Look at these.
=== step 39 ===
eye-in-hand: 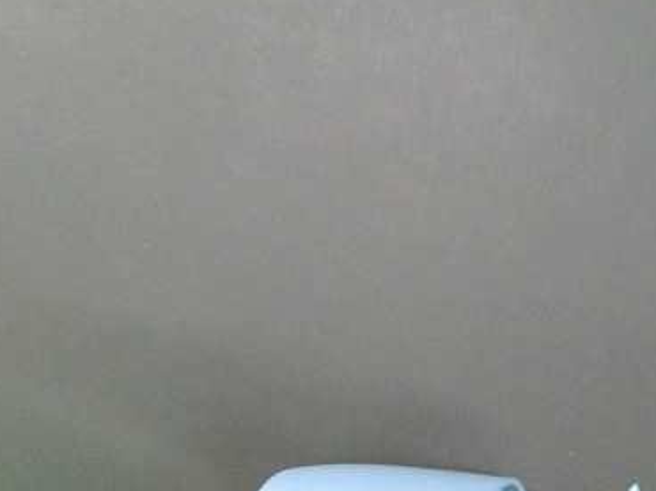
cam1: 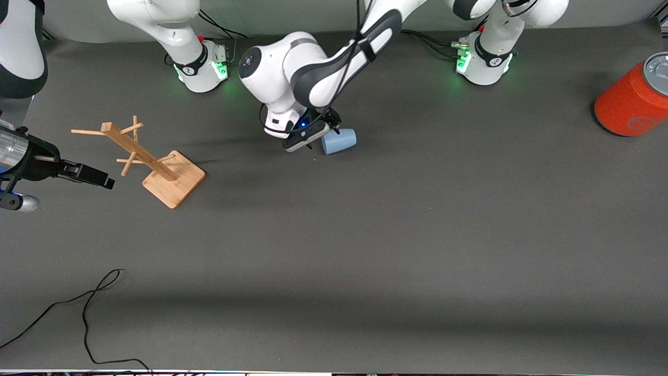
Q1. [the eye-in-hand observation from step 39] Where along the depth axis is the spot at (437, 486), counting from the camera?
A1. 254 mm from the camera.

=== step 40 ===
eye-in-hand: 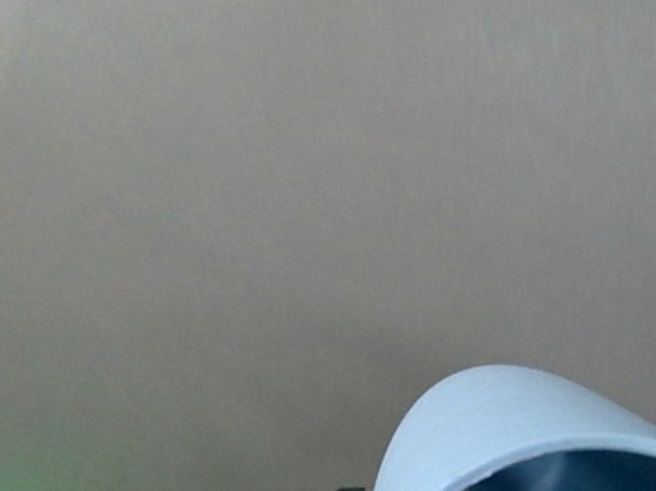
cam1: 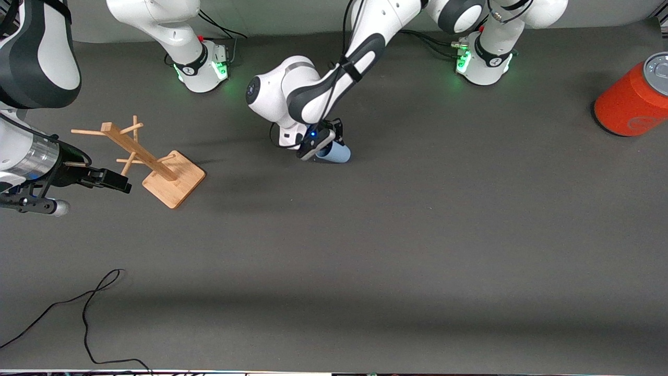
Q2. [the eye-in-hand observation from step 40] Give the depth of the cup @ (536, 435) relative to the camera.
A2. I'd estimate 109 mm.

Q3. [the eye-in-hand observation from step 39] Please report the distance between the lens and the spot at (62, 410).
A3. 409 mm, roughly.

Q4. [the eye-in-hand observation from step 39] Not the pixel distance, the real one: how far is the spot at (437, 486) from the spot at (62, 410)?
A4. My estimate is 247 mm.

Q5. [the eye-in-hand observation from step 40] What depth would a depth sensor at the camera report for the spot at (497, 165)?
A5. It's roughly 247 mm from the lens.

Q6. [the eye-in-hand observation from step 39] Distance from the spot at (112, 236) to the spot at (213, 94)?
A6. About 98 mm.

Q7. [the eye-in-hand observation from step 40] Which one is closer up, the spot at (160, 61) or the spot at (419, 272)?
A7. Closer: the spot at (419, 272)

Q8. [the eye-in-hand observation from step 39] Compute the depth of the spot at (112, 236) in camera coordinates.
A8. Roughly 401 mm.

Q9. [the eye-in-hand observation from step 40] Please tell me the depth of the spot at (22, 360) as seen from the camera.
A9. Maybe 427 mm.

